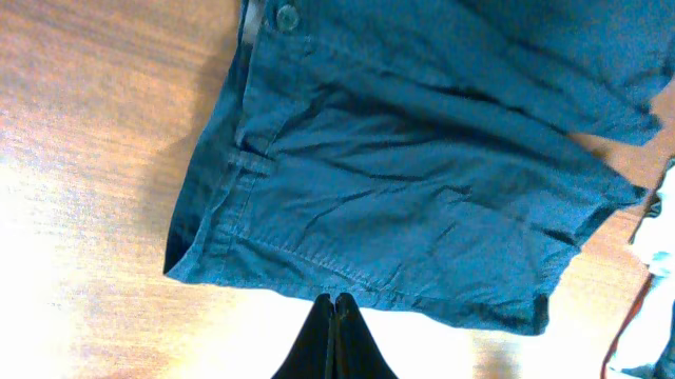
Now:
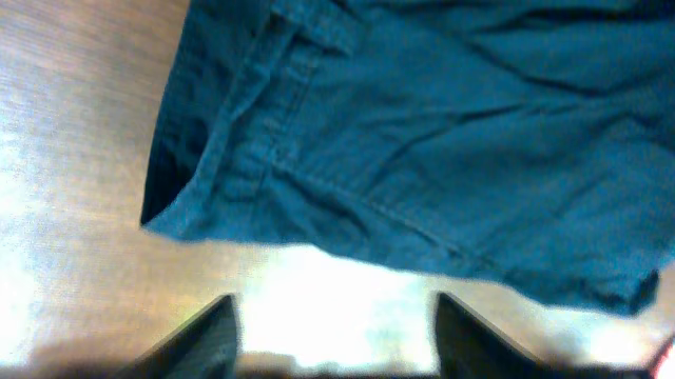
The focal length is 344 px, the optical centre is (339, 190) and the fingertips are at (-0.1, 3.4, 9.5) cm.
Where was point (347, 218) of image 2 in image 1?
[288, 267]
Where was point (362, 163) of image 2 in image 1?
[288, 231]
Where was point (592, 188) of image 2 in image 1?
[448, 234]
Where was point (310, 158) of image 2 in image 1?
[257, 230]
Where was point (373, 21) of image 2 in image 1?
[280, 159]
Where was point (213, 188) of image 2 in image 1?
[203, 250]
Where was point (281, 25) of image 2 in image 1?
[233, 167]
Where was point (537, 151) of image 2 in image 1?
[398, 213]
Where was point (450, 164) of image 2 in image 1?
[345, 227]
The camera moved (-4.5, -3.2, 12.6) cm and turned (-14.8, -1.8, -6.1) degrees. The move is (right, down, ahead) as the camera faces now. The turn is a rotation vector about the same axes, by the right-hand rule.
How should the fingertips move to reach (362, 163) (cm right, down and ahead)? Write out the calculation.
In image 1: (288, 231)
Lens distortion: small
Corrected for the turn = (288, 231) rotated by (14.8, 1.8, 6.1) degrees = (300, 137)
Parallax in x = 300 - 362 = -62 px
Pixels from centre = 300 - 339 = -39 px
Depth = (focal length · move right - pixels from centre · move ahead) / parallax = (344 · (-4.5) - (-39) · 12.6) / (-62) = (-1548 - (-491.4)) / (-62) = -1056.6 / (-62) = 17.0 cm
Right of the camera = (x - centre x) · depth / focal length = (362 - 339) · 17.0 / 344 = 1.1 cm
Down from the camera = (y - centre y) · depth / focal length = (163 - 190) · 17.0 / 344 = -1.3 cm
From the fingertips = (right, down, depth) - fingertips = (1.1, -1.3, 17.0) - (-0.1, 3.4, 9.5) = (1.2, -4.7, 7.5) cm
Between the fingers? no
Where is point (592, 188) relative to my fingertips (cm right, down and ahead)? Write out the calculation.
In image 1: (448, 234)
Lens distortion: small
Corrected for the turn = (448, 234) rotated by (14.8, 1.8, 6.1) degrees = (459, 157)
Parallax in x = 459 - 592 = -133 px
Pixels from centre = 459 - 339 = 120 px
Depth = (focal length · move right - pixels from centre · move ahead) / parallax = (344 · (-4.5) - 120 · 12.6) / (-133) = (-1548 - 1512) / (-133) = -3060 / (-133) = 23.0 cm
Right of the camera ≈ 17.2 cm
Down from the camera ≈ -0.1 cm
From the fingertips = (right, down, depth) - fingertips = (17.2, -0.1, 23.0) - (-0.1, 3.4, 9.5) = (17.3, -3.5, 13.5) cm
Between the fingers? no
